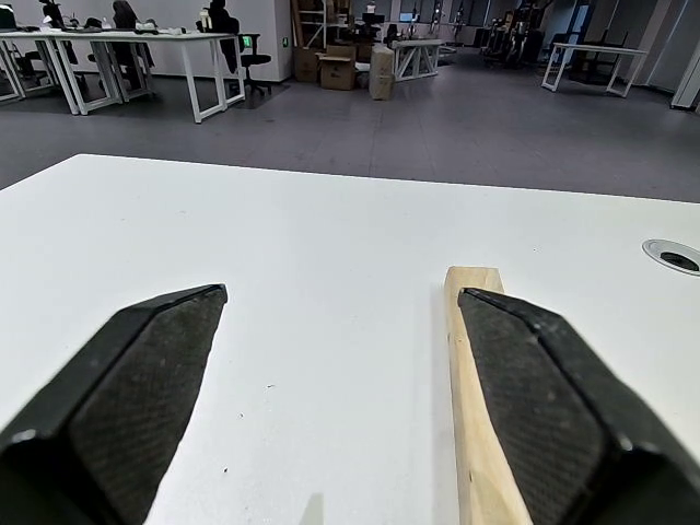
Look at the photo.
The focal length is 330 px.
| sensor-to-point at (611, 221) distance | 37.3 centimetres |
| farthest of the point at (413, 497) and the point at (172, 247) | the point at (172, 247) |
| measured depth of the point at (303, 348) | 21.5 centimetres |
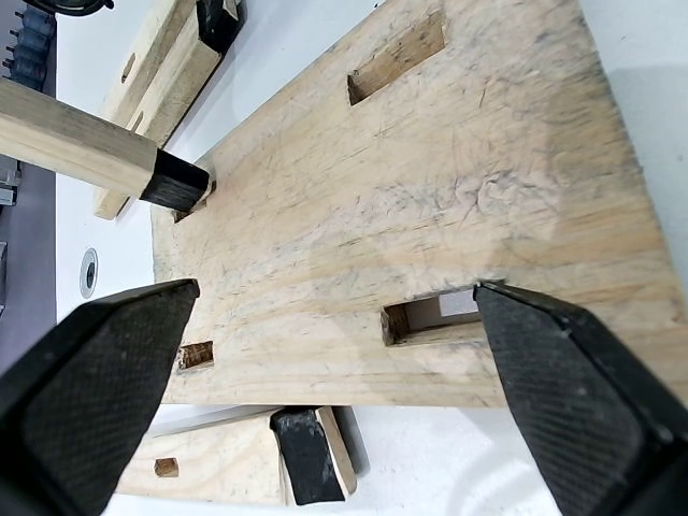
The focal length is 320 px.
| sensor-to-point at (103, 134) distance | 16.3 centimetres |
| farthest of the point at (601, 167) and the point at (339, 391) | the point at (339, 391) |
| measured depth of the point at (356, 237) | 12.6 centimetres |
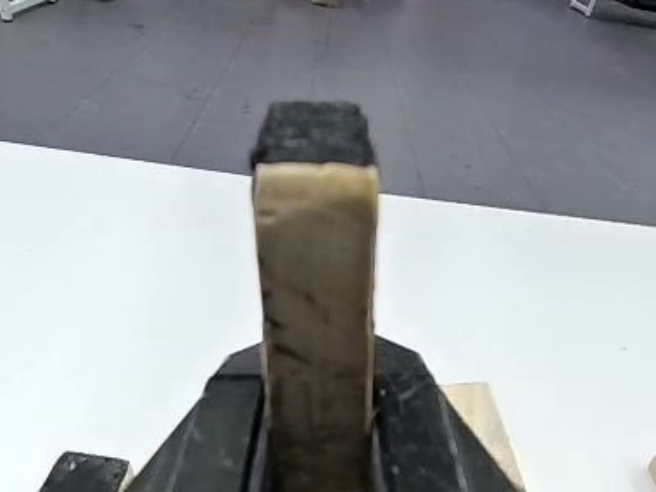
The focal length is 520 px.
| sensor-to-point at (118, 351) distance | 24.0 centimetres |
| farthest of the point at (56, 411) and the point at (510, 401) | the point at (510, 401) |
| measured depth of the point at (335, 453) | 6.4 centimetres |
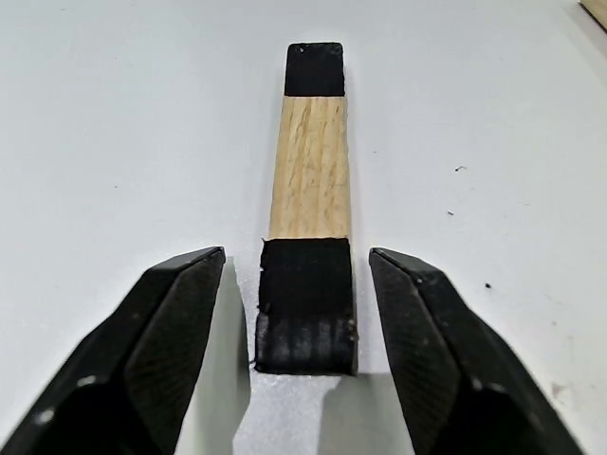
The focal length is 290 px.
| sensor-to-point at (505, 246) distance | 9.2 centimetres |
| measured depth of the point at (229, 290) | 9.3 centimetres |
